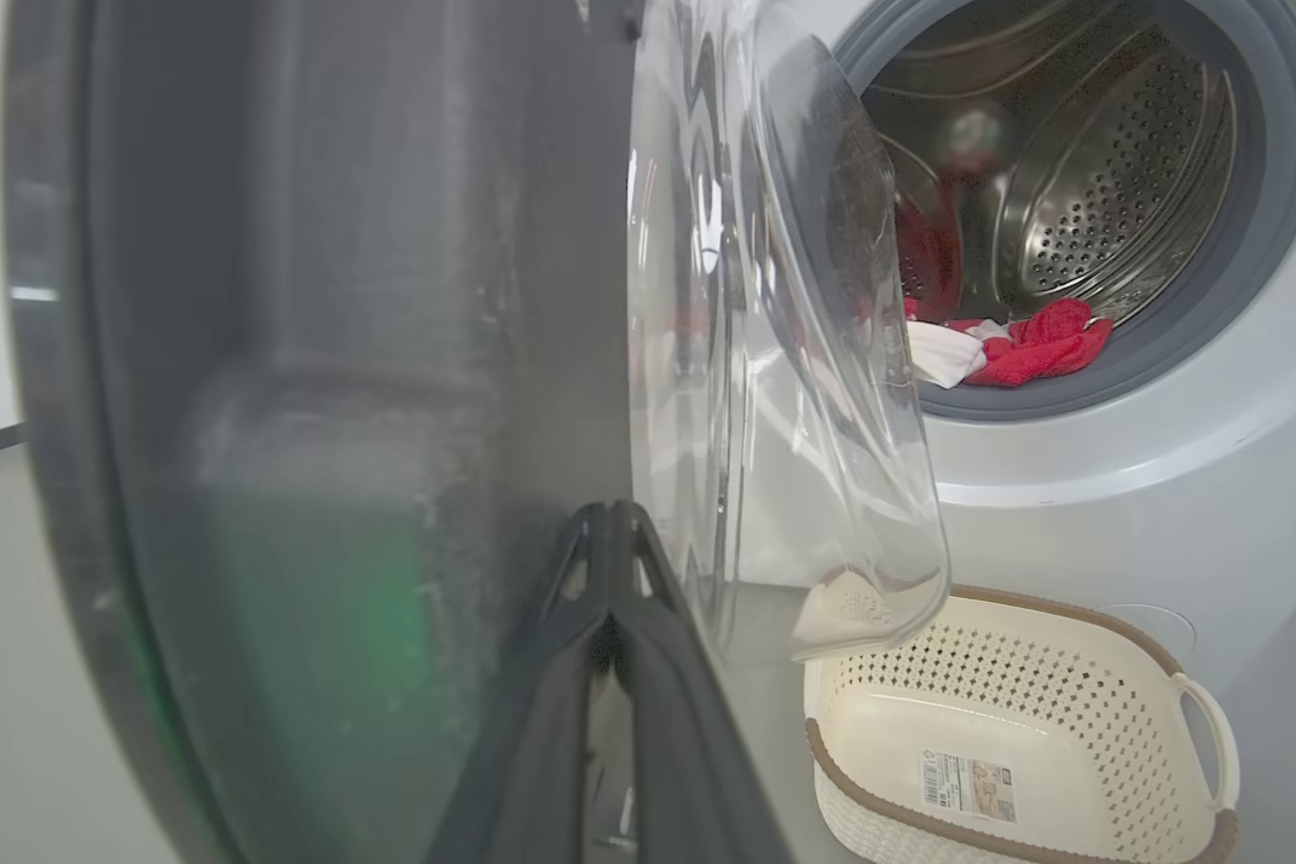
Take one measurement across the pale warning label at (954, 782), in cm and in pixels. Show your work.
True size ≈ 7.6 cm
Edge pixels: (921, 775), (1013, 795)
Size in pixels = sqrt((1013 - 921)^2 + (795 - 775)^2) = 94 px
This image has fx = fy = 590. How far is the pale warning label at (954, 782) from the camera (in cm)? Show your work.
Distance = focal length * true size / size in pixels = 590 * 7.6 / 94 = 47.7 cm
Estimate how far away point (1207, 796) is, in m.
0.365
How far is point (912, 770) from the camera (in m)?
0.517
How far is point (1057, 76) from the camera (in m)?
0.570
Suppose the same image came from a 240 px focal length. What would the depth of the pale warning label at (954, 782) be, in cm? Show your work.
Distance = focal length * true size / size in pixels = 240 * 7.6 / 94 = 19.4 cm
